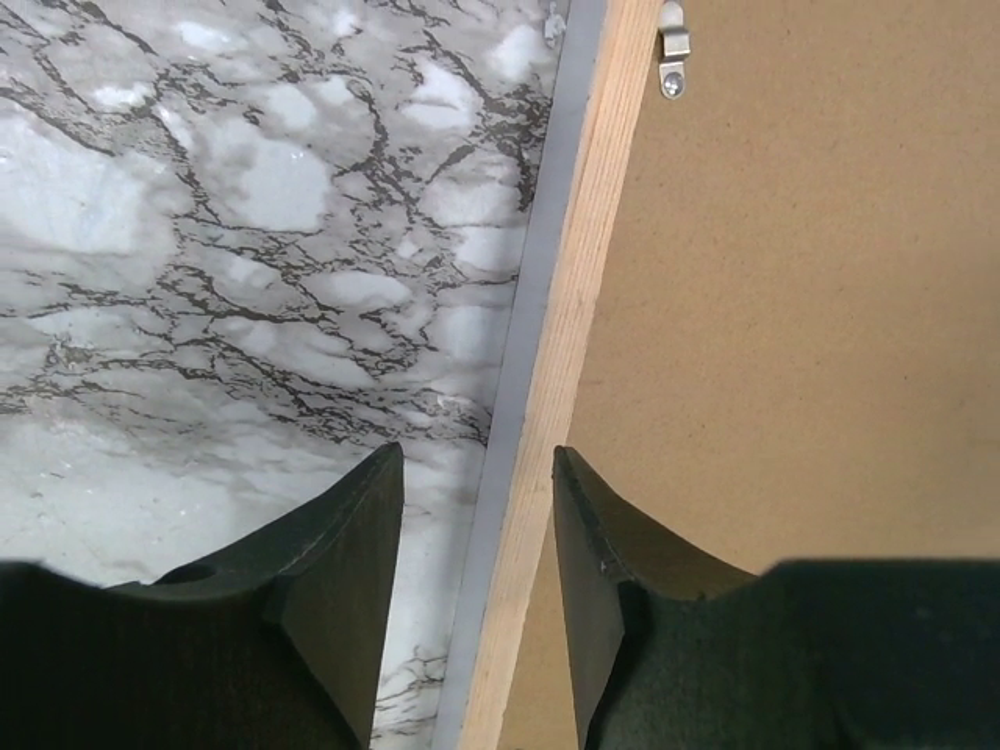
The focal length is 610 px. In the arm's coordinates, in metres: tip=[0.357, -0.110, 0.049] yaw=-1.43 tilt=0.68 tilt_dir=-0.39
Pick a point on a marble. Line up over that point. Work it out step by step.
Marble: pixel (266, 199)
Where the gripper would land: (438, 414)
Gap right in the image ≈ -0.041 m
Gap up in the image ≈ 0.061 m
Image right, in the arm's axes = (cos(yaw), sin(yaw)) = (cos(-1.43), sin(-1.43)) = (0.140, -0.990)
Image up, in the arm's axes = (-sin(yaw), cos(yaw)) = (0.990, 0.140)
Move = gap right × image right + gap up × image up = -0.041 × (0.140, -0.990) + 0.061 × (0.990, 0.140) = (0.055, 0.049) m
Target = tip + move = (0.357, -0.110) + (0.055, 0.049) = (0.412, -0.061) m
Length of the move = √(0.055² + 0.049²) = 0.074 m
Lined up before moving (within 0.02 m)? 0.074 ≥ 0.02, so no
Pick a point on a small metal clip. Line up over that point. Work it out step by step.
Small metal clip: pixel (675, 35)
Where the gripper would land: (438, 414)
Gap right in the image ≈ 0.062 m
Gap up in the image ≈ 0.101 m
Image right, in the arm's axes = (cos(yaw), sin(yaw)) = (cos(-1.43), sin(-1.43)) = (0.140, -0.990)
Image up, in the arm's axes = (-sin(yaw), cos(yaw)) = (0.990, 0.140)
Move = gap right × image right + gap up × image up = 0.062 × (0.140, -0.990) + 0.101 × (0.990, 0.140) = (0.109, -0.047) m
Target = tip + move = (0.357, -0.110) + (0.109, -0.047) = (0.466, -0.157) m
Length of the move = √(0.109² + (-0.047)²) = 0.119 m
Lined up before moving (within 0.02 m)? 0.119 ≥ 0.02, so no
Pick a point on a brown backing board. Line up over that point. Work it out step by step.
Brown backing board: pixel (789, 394)
Where the gripper would land: (438, 414)
Gap right in the image ≈ 0.127 m
Gap up in the image ≈ -0.007 m (measured parallel to the ground, though from here the point appears above the landing spot)
Image right, in the arm's axes = (cos(yaw), sin(yaw)) = (cos(-1.43), sin(-1.43)) = (0.140, -0.990)
Image up, in the arm's axes = (-sin(yaw), cos(yaw)) = (0.990, 0.140)
Move = gap right × image right + gap up × image up = 0.127 × (0.140, -0.990) + (-0.007) × (0.990, 0.140) = (0.011, -0.127) m
Target = tip + move = (0.357, -0.110) + (0.011, -0.127) = (0.368, -0.237) m
Length of the move = √(0.011² + (-0.127)²) = 0.127 m
Lined up before moving (within 0.02 m)? 0.127 ≥ 0.02, so no
